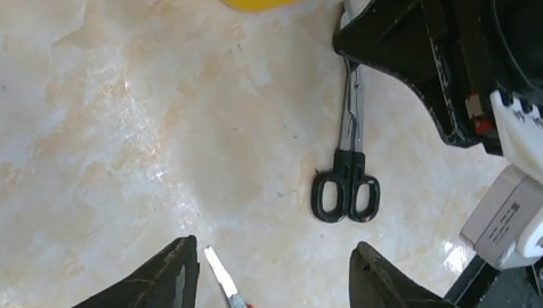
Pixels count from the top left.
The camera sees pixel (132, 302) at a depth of 4 in.
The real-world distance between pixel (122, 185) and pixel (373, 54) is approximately 6 in.
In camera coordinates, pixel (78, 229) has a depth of 9 in.
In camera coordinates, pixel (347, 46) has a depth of 12 in.
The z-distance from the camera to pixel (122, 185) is 9 in.
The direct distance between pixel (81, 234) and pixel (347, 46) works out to 7 in.
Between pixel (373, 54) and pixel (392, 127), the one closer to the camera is pixel (373, 54).
